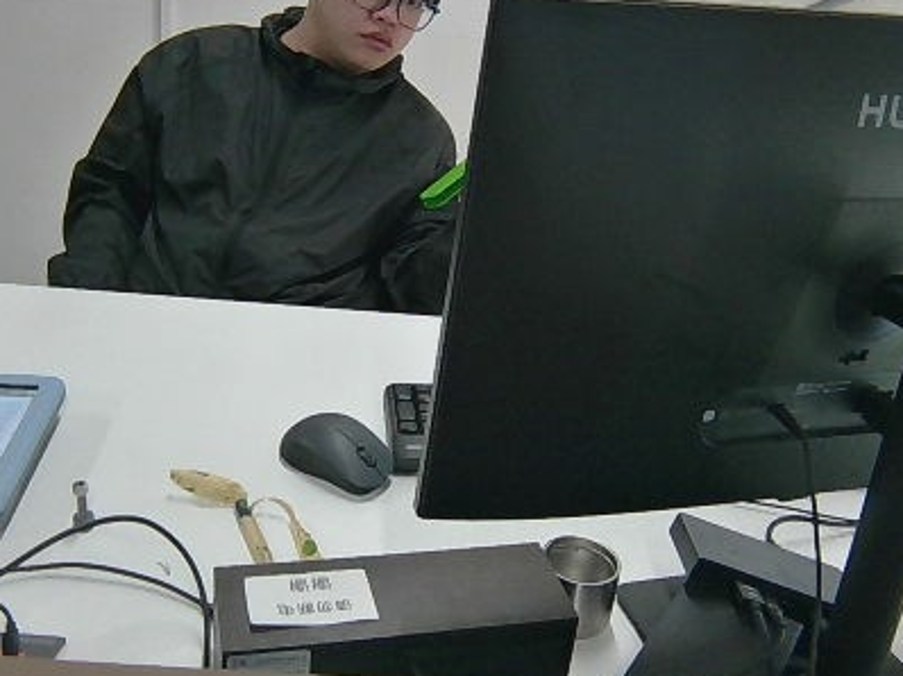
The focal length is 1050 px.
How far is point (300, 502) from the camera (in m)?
0.871
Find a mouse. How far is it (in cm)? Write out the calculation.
Pixel: (332, 448)
Edges: (291, 428), (388, 472)
Size in pixels = sqrt((388 - 291)**2 + (472 - 428)**2) = 107 px
Physical size ~ 9.5 cm
Depth = focal length * physical size / size in pixels = 1050 * 9.5 / 107 = 93.2 cm
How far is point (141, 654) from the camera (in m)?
0.702
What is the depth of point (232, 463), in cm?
91.1
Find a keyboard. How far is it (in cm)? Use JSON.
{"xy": [407, 398], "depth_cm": 100.7}
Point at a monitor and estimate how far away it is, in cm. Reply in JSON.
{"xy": [715, 205], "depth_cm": 57.0}
